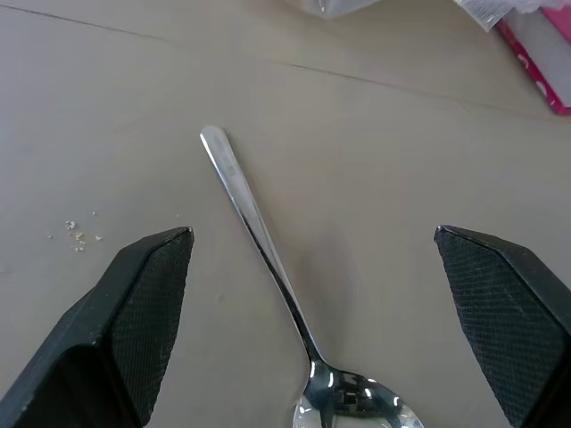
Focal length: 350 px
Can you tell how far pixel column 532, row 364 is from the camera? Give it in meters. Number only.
0.063
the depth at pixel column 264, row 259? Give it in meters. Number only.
0.147
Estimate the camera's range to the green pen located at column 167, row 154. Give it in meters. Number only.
Green pen not found
